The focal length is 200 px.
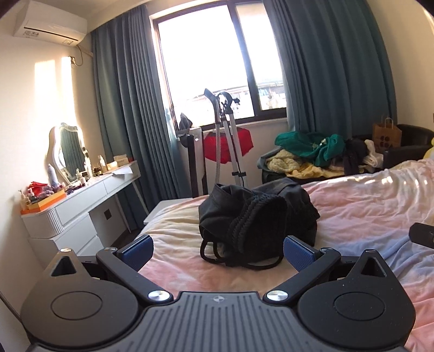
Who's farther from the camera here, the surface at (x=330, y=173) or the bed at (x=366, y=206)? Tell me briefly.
Farther: the surface at (x=330, y=173)
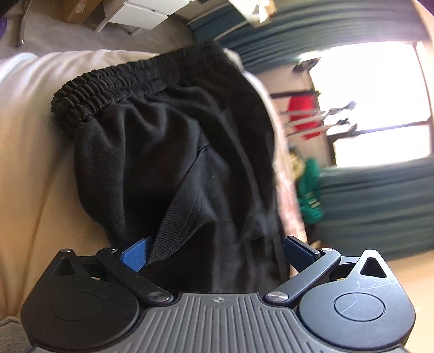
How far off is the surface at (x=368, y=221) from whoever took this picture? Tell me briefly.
Close to 5.7 ft.
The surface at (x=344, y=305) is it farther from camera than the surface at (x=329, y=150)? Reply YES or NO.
NO
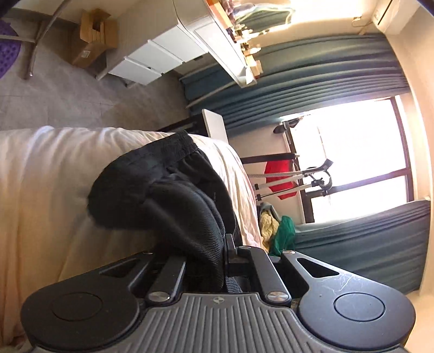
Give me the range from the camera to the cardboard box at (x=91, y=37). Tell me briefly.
2.2 ft from the camera.
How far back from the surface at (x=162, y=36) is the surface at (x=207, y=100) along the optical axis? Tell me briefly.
3.9 ft more distance.
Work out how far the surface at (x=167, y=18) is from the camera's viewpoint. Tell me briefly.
Its depth is about 2.4 ft.
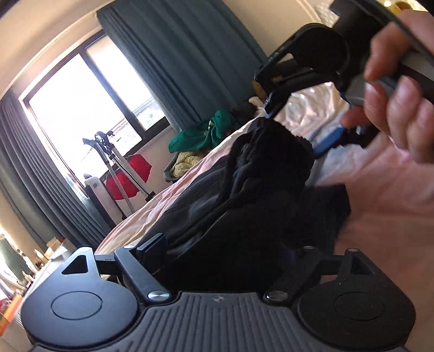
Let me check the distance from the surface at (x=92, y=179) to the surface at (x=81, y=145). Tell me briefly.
I'd say 2.9 ft.
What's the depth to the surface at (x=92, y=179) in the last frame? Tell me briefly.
It's about 3.6 ft away.
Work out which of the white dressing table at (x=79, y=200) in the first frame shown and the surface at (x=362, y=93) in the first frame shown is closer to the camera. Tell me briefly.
The white dressing table at (x=79, y=200) in the first frame shown.
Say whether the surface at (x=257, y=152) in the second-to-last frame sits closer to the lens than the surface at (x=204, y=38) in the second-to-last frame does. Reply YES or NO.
NO
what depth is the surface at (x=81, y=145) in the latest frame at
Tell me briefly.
About 5.5 ft.
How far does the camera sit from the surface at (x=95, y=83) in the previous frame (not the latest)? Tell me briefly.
Roughly 3.1 ft from the viewpoint.
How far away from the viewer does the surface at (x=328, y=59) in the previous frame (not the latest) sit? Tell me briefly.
Estimated at 5.1 ft.
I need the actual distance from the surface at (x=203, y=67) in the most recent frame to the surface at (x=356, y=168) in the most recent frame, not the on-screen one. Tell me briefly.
About 6.1 ft, straight-line.
